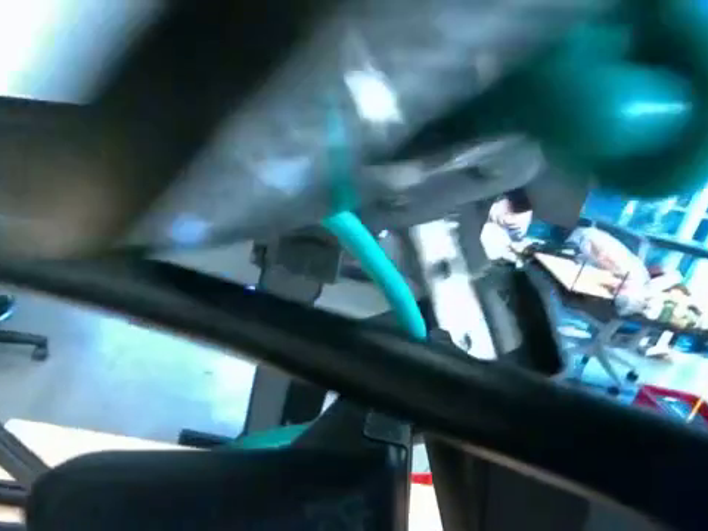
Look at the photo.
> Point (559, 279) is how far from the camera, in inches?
Its depth is about 80.7 inches.
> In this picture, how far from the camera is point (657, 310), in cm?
Maybe 199.3 centimetres.
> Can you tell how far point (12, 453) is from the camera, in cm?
Maybe 49.9 centimetres.
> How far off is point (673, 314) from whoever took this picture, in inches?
About 78.5 inches from the camera.
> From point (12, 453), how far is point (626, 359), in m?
It comes to 3.808 metres.
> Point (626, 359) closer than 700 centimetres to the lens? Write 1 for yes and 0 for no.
1
